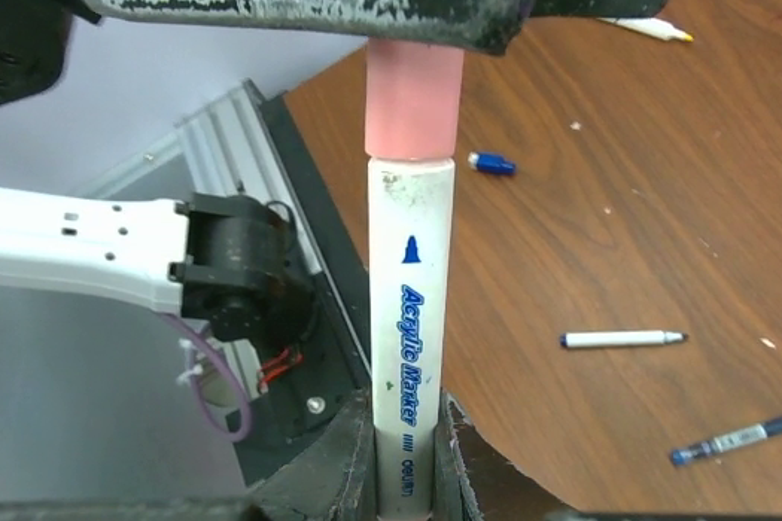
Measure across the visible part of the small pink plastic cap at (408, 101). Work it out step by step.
Real size ≈ 1.3 cm
Edges: (366, 97), (457, 106)
Apparent size = √((457 - 366)² + (106 - 97)²) = 91 px
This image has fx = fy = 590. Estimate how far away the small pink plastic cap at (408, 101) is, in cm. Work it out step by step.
Distance from the camera = focal length × real size / apparent size = 590 × 1.3 / 91 = 8.4 cm
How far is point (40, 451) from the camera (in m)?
0.55
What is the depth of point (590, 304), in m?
0.44
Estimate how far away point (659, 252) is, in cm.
43.8
